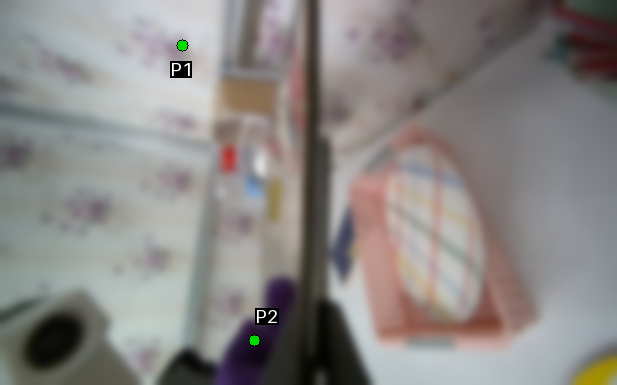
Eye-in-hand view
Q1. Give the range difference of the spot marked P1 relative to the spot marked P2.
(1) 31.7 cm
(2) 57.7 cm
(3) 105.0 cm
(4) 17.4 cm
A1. (1)

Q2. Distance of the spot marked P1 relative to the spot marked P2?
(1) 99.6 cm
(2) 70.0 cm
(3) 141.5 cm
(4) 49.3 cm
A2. (4)

